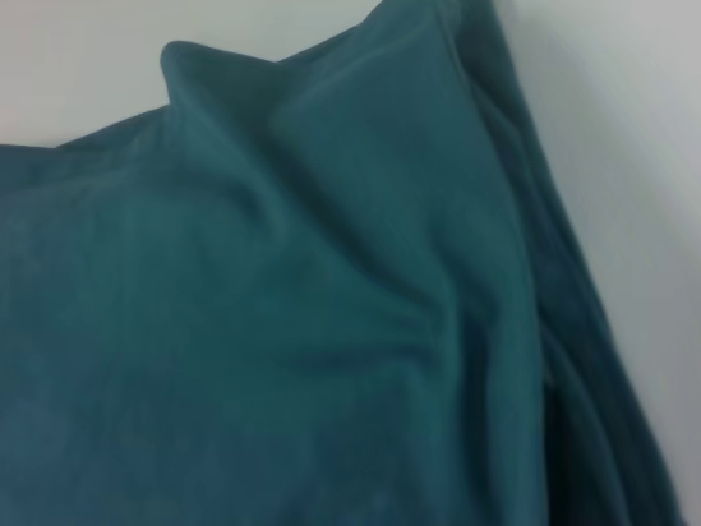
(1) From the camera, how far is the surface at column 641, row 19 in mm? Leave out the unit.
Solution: 287
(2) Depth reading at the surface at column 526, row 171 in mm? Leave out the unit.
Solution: 273
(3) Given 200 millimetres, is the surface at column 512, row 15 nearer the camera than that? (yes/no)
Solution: No
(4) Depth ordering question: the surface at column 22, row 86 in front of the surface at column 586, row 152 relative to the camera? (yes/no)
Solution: No
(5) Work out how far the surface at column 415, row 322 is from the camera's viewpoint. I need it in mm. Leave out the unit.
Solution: 260
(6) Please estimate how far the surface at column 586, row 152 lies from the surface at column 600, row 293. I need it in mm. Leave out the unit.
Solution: 53
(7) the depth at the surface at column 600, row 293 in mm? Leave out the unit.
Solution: 254
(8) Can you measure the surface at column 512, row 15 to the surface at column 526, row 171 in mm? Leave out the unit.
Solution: 75
